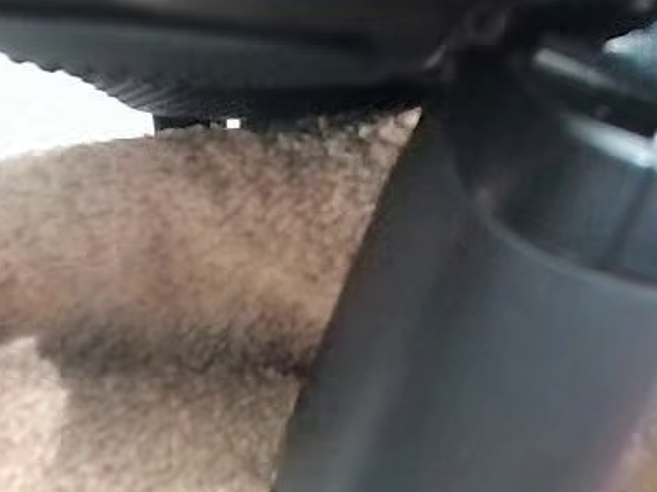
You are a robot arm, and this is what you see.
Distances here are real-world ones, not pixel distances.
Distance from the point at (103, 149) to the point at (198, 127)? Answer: about 0.6 inches
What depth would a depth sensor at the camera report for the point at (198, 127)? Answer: about 2.9 inches
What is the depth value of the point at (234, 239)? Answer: about 2.7 inches
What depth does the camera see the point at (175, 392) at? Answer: about 2.8 inches
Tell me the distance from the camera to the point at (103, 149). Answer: about 2.9 inches
